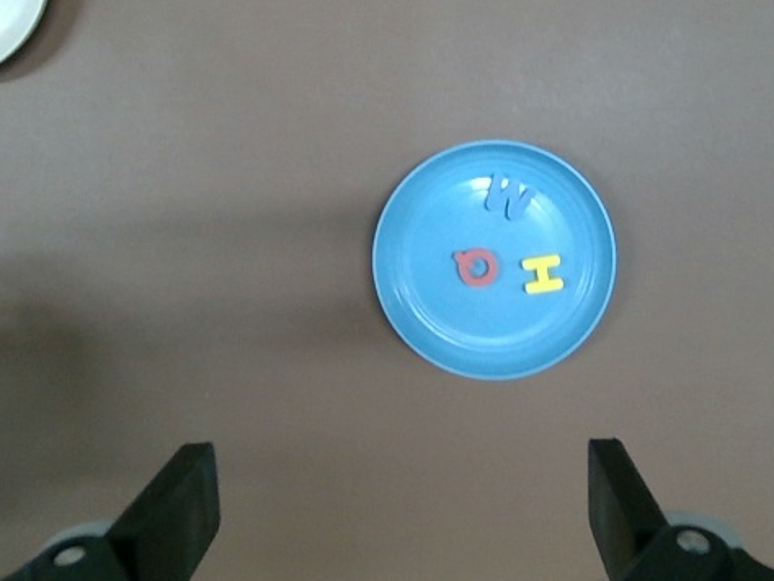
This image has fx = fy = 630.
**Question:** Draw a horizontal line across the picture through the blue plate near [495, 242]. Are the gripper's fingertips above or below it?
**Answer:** Below.

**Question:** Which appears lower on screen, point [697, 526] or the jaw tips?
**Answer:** Point [697, 526].

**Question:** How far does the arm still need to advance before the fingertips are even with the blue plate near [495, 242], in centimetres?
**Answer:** 36.9cm.

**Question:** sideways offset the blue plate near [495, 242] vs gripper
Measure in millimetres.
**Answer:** Right 56mm.

